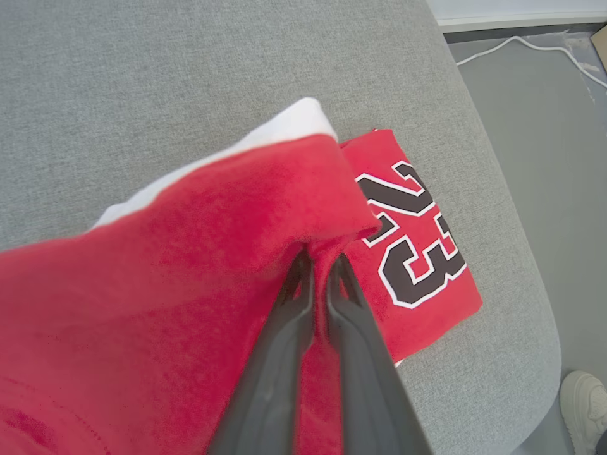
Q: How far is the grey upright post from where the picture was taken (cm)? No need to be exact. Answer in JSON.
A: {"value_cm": null}
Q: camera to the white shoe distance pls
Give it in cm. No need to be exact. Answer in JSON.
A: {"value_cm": 58}
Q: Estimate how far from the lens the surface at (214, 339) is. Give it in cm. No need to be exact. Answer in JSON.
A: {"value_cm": 15}
